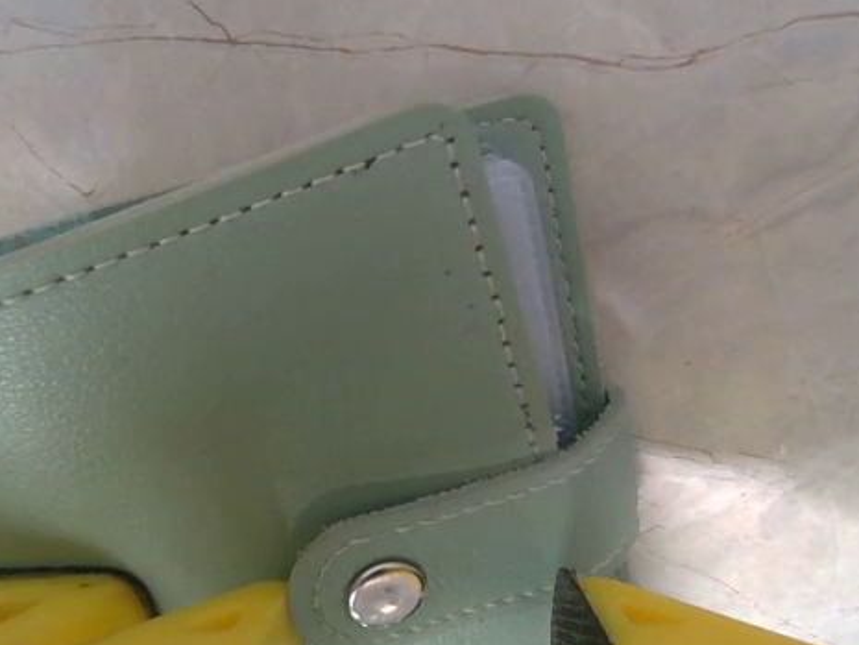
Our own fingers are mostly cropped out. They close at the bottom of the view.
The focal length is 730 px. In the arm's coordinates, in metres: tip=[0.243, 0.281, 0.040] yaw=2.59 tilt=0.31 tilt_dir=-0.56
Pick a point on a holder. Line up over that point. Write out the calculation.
Holder: at (205, 396)
Where the gripper would land: (431, 616)
Offset right in the picture ≈ -0.023 m
Offset up in the picture ≈ 0.033 m
Picture right, in the arm's axes = (cos(yaw), sin(yaw)) = (cos(2.59), sin(2.59)) = (-0.852, 0.524)
Picture up, in the arm's axes = (-sin(yaw), cos(yaw)) = (-0.524, -0.852)
Move = offset right × picture right + offset up × picture up = -0.023 × (-0.852, 0.524) + 0.033 × (-0.524, -0.852) = (0.002, -0.040) m
Target = tip + move = (0.243, 0.281) + (0.002, -0.040) = (0.245, 0.241) m
Length of the move = √(0.002² + (-0.040)²) = 0.040 m
Already lined up (within 0.02 m)? 0.040 ≥ 0.02, so no
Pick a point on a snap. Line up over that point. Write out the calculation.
Snap: at (387, 594)
Where the gripper would land: (431, 616)
Offset right in the picture ≈ -0.004 m
Offset up in the picture ≈ 0.006 m
Picture right, in the arm's axes = (cos(yaw), sin(yaw)) = (cos(2.59), sin(2.59)) = (-0.852, 0.524)
Picture up, in the arm's axes = (-sin(yaw), cos(yaw)) = (-0.524, -0.852)
Move = offset right × picture right + offset up × picture up = -0.004 × (-0.852, 0.524) + 0.006 × (-0.524, -0.852) = (0.000, -0.007) m
Target = tip + move = (0.243, 0.281) + (0.000, -0.007) = (0.243, 0.274) m
Length of the move = √(0.000² + (-0.007)²) = 0.007 m
Already lined up (within 0.02 m)? 0.007 < 0.02, so yes
